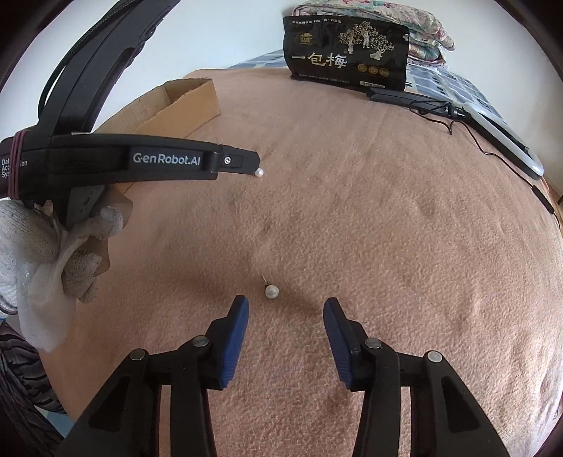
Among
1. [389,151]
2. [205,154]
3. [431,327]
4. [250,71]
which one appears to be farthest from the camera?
[250,71]

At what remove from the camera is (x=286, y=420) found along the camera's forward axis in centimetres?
9.8

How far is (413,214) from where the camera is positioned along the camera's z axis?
162mm

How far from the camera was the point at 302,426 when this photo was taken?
0.311 ft

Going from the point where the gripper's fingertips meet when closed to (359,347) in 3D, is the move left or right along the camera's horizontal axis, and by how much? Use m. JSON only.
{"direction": "right", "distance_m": 0.028}

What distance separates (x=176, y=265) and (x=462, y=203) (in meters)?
0.28

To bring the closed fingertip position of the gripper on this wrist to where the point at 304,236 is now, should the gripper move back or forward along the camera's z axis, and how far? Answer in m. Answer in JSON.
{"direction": "forward", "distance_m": 0.031}

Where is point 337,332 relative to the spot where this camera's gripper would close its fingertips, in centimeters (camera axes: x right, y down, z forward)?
(2.2, 0.1, -4.3)

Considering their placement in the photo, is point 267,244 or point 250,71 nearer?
point 267,244

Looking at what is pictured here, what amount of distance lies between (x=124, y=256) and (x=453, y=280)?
11.39 inches

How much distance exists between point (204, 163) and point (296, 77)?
414 millimetres

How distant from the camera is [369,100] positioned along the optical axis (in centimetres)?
28.3

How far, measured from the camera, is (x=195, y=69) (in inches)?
18.56

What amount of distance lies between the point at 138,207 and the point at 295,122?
21.6 cm

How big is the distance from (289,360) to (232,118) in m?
0.31

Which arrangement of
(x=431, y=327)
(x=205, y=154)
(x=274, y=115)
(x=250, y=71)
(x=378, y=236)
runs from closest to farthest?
(x=205, y=154), (x=431, y=327), (x=378, y=236), (x=274, y=115), (x=250, y=71)

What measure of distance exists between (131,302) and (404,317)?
0.684ft

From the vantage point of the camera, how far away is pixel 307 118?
25.3cm

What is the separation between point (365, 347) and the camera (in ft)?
0.23

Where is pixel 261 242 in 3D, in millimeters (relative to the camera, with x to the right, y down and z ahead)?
(-16, -1, 161)

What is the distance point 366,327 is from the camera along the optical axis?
0.401ft

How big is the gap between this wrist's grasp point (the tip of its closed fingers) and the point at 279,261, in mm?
33

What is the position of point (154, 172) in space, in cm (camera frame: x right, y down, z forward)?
(-5.2, -2.9, 7.2)

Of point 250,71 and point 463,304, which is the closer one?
point 463,304

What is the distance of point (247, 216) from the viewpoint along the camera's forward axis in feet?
0.57

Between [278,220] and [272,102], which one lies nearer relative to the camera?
[278,220]

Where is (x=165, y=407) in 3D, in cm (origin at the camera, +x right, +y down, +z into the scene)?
(-8.2, 11.3, 10.1)
